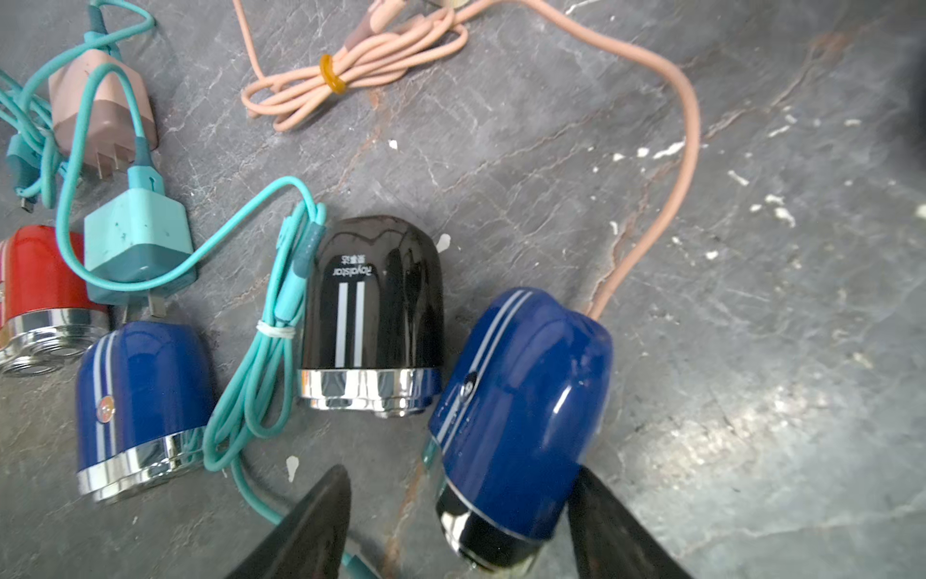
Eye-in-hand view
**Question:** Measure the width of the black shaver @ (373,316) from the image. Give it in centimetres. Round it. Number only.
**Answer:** 5

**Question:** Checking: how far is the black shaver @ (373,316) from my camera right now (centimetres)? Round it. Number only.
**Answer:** 11

